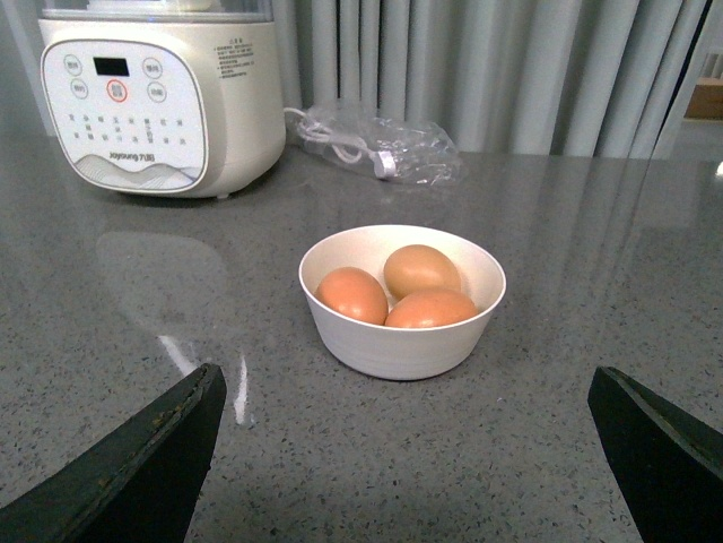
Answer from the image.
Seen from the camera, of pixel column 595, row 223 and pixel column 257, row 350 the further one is pixel column 595, row 223.
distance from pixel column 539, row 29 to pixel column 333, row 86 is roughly 28.3cm
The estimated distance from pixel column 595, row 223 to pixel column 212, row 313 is 37.0cm.
